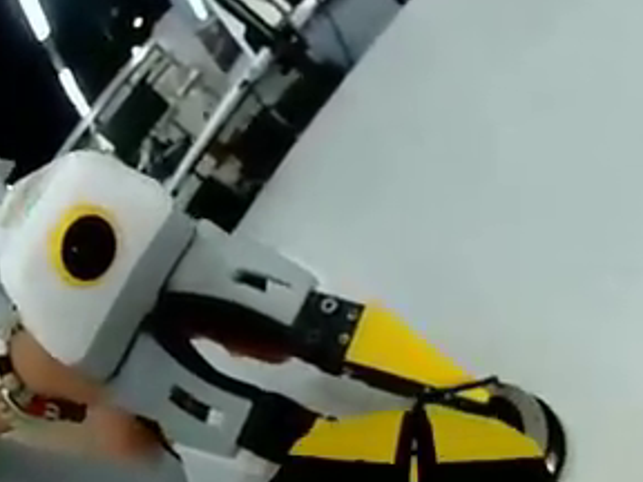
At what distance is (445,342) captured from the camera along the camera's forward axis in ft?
0.65

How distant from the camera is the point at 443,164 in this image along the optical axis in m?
0.29

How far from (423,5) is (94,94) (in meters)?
5.11

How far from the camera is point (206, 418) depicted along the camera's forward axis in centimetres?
14.8

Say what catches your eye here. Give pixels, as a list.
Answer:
- rubber ring (525, 418)

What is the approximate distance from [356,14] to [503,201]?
6.580ft

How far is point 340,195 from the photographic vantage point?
1.302 feet

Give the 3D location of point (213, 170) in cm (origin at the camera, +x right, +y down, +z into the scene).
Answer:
(-90.2, -55.3, 379.7)

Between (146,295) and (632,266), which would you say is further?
(146,295)

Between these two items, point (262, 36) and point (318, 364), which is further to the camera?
point (262, 36)

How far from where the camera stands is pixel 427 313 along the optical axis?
21.8 centimetres

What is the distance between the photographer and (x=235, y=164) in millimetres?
3811

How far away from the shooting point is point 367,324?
0.15m

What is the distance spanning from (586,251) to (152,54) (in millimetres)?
5453

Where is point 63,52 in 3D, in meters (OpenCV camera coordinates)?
(-2.568, -1.653, 3.792)

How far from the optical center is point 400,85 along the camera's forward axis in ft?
1.48

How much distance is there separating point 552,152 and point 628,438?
5.77 inches

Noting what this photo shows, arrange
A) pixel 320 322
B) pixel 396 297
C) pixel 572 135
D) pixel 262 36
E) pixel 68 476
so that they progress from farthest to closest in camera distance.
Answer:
pixel 262 36 > pixel 68 476 > pixel 396 297 > pixel 572 135 > pixel 320 322
